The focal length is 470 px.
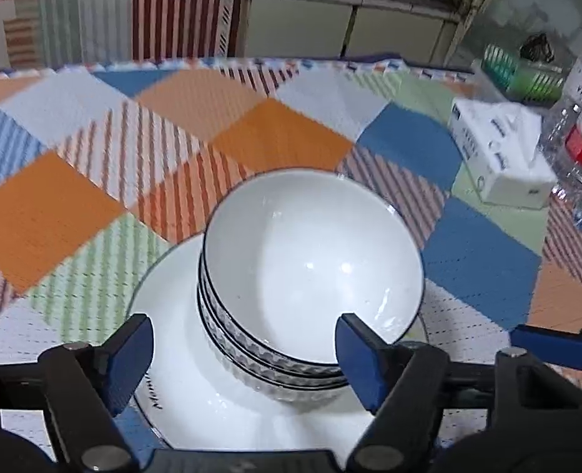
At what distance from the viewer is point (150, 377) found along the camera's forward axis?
272 millimetres

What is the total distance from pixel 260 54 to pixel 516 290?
1156 millimetres

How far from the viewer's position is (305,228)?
0.922 ft

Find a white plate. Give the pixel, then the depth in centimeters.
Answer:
(181, 328), 31.2 centimeters

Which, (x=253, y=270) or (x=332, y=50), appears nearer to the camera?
(x=253, y=270)

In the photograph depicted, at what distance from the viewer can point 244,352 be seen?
0.22 metres

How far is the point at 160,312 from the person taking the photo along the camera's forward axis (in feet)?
1.00

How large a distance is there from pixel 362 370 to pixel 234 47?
1352 millimetres

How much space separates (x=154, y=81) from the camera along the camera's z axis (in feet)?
1.78

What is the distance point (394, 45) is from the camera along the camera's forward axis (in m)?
1.43

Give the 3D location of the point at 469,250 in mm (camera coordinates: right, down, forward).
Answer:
(181, 16, 450)

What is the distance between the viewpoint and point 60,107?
483mm

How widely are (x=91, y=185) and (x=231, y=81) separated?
9.51 inches

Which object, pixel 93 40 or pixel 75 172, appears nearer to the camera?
pixel 75 172

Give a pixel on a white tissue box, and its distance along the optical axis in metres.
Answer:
(503,160), 0.474 metres

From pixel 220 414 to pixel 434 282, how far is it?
0.23 metres

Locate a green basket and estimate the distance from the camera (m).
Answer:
(521, 72), 0.533 m

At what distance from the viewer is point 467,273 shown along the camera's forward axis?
430 mm

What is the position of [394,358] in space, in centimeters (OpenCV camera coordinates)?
(2.5, 2.9, 10.5)

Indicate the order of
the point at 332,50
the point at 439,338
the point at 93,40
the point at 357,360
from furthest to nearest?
the point at 332,50
the point at 93,40
the point at 439,338
the point at 357,360
